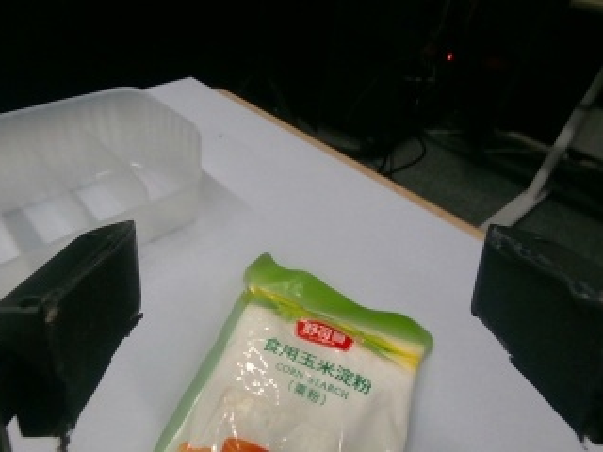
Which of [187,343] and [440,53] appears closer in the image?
[187,343]

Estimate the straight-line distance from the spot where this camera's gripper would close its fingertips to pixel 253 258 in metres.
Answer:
0.267

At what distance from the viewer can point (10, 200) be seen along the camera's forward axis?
0.377 m

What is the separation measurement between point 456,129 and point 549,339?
7.220 ft

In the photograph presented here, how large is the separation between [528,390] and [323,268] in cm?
17.9

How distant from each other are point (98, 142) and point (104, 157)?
2.1 cm

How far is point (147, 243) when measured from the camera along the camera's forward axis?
372 mm

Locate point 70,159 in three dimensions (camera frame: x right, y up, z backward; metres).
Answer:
(-0.238, 0.069, -0.402)

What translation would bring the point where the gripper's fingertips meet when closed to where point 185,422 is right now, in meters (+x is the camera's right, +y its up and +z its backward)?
(-0.066, -0.109, -0.120)

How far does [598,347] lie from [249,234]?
348mm

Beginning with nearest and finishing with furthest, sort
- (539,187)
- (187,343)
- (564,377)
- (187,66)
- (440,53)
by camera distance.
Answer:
(564,377) < (187,343) < (187,66) < (539,187) < (440,53)

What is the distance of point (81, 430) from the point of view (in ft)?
0.798

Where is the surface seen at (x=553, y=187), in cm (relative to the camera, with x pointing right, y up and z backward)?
(101.8, 15.8, -175.5)

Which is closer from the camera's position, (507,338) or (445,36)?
(507,338)

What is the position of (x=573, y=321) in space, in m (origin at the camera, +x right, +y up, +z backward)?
(0.044, -0.015, -0.070)

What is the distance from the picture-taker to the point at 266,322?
0.284 m

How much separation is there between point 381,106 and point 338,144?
0.748ft

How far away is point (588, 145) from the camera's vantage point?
1491 millimetres

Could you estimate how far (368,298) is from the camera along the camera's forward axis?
358mm

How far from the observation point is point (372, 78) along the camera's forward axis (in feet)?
5.234

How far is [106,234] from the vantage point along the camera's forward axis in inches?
3.21

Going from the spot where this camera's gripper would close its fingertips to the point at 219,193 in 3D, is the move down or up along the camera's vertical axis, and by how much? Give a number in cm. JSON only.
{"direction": "up", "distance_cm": 4.3}

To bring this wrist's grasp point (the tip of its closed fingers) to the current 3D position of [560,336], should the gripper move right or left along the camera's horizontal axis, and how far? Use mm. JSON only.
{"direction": "right", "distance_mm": 45}

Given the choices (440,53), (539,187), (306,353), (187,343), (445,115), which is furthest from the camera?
(445,115)

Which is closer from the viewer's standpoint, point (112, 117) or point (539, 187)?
point (112, 117)

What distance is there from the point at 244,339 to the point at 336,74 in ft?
4.579

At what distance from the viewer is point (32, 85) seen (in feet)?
3.152
